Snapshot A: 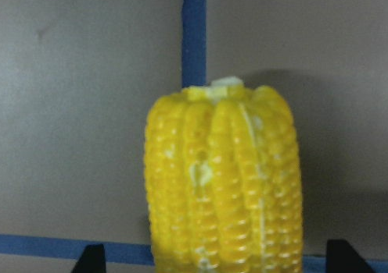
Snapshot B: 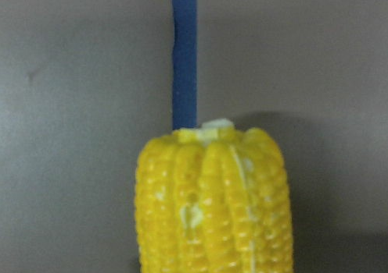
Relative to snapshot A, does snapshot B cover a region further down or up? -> up
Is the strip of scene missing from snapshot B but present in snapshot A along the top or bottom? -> bottom
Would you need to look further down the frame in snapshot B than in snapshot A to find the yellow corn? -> yes
